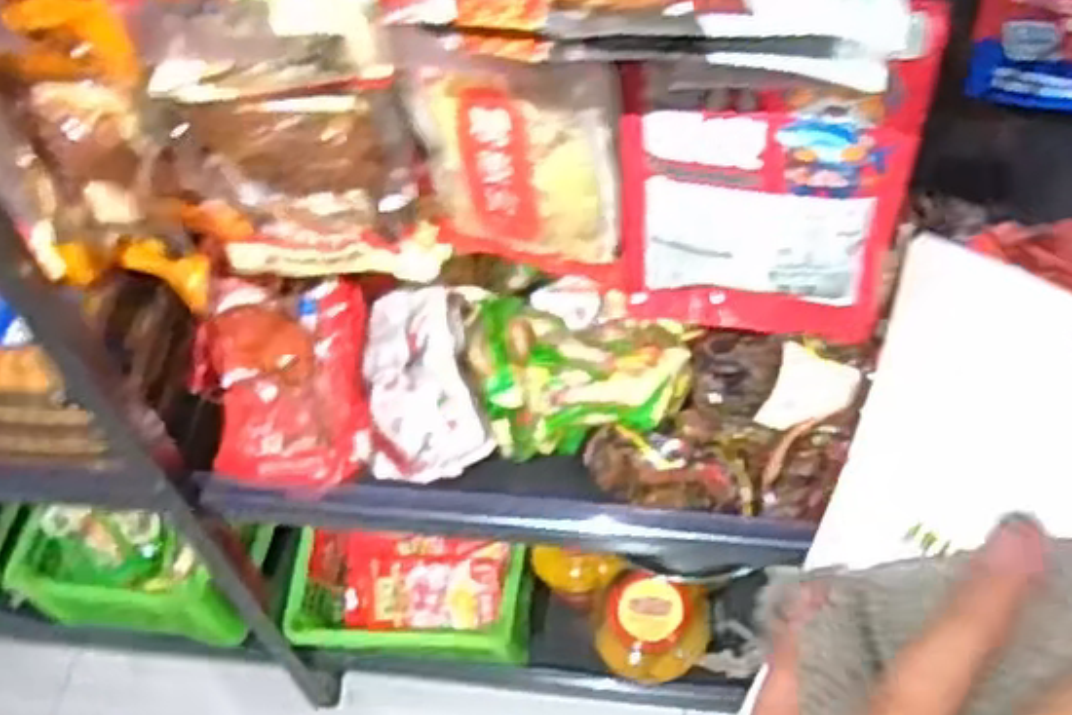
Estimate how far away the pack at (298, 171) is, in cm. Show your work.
Endpoints: (152, 75), (450, 256)
Real size ≈ 25.3 cm
Size in pixels = √((450 - 152)² + (256 - 75)²) = 349 px
Focal length ≈ 1260 px
Distance = focal length · real size / size in pixels = 1260 · 25.3 / 349 = 91.3 cm
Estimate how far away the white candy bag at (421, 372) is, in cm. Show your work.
Endpoints: (422, 287), (431, 482)
Real size ≈ 18.0 cm
Size in pixels = √((431 - 422)² + (482 - 287)²) = 195 px
Distance = focal length · real size / size in pixels = 1260 · 18.0 / 195 = 116.3 cm
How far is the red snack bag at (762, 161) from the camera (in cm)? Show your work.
Endpoints: (942, 1), (636, 316)
Real size ≈ 29.8 cm
Size in pixels = √((942 - 636)² + (316 - 1)²) = 439 px
Distance = focal length · real size / size in pixels = 1260 · 29.8 / 439 = 85.5 cm
